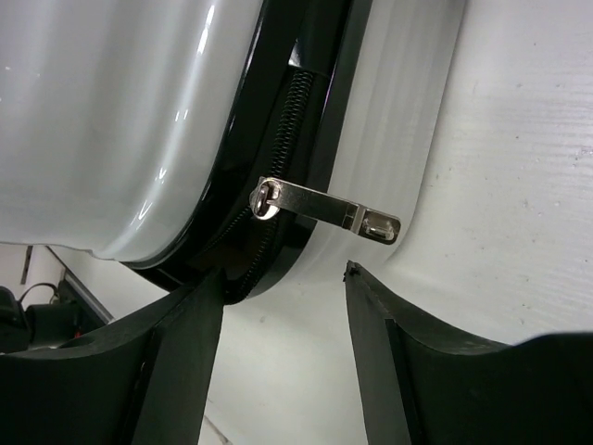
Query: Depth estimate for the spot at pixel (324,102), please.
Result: 124 mm
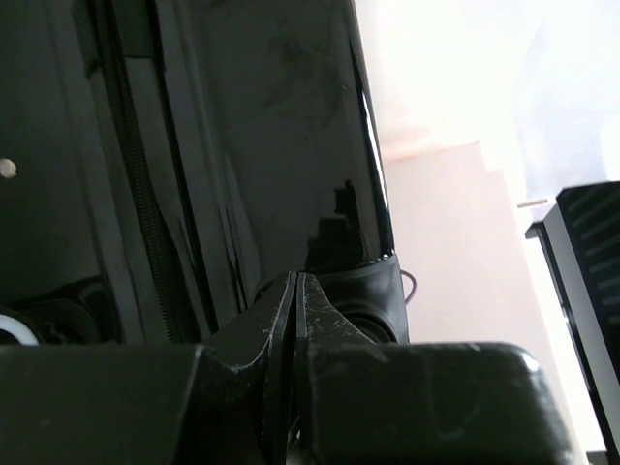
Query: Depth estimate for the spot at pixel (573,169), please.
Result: 1267 mm
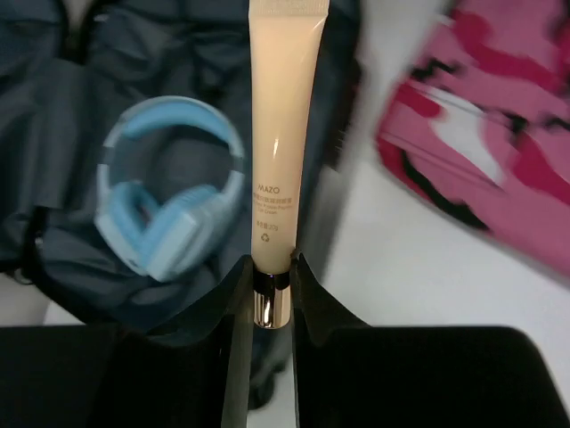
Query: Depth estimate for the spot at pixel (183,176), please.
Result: 494 mm
